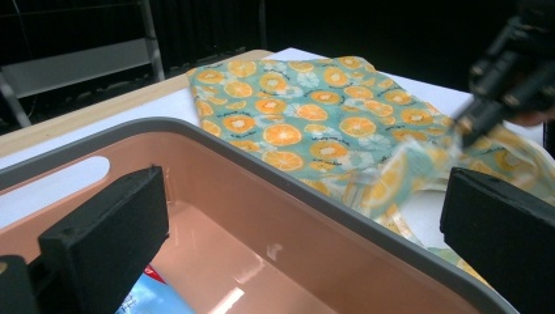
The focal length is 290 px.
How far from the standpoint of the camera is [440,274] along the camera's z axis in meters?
0.137

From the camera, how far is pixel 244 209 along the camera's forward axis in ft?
0.719

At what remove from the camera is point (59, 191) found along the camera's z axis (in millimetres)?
274

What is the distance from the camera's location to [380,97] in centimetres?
46.8

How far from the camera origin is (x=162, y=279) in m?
0.208

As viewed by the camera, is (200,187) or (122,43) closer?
(200,187)

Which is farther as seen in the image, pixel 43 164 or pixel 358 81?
pixel 358 81

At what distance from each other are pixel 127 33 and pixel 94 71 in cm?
43.3

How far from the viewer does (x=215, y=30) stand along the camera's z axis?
249.4cm

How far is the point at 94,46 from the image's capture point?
168.2 centimetres

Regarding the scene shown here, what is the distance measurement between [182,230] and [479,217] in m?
0.224

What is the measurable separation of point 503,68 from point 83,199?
33.9 cm

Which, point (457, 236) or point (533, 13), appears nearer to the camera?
point (457, 236)

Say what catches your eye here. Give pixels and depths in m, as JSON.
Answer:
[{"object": "small peak", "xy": [399, 173], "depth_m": 0.238}]

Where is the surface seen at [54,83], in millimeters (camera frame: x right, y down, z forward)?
(-1102, -366, 1390)

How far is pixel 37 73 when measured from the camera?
4.348ft

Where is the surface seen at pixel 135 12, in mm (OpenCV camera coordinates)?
(-897, -915, 1780)

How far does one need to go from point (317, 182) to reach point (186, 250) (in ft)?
0.452
